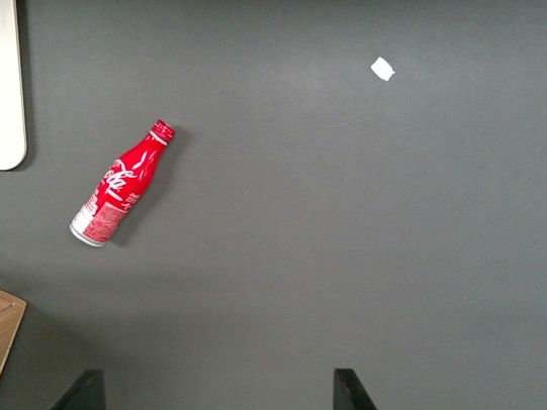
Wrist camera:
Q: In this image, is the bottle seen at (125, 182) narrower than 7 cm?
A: Yes.
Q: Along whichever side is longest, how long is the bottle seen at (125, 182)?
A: 19.0 cm.
